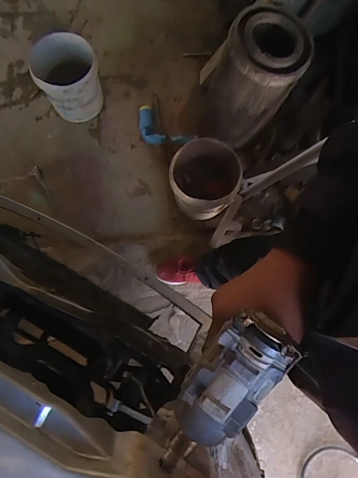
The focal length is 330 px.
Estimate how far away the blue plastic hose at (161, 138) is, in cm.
151.8
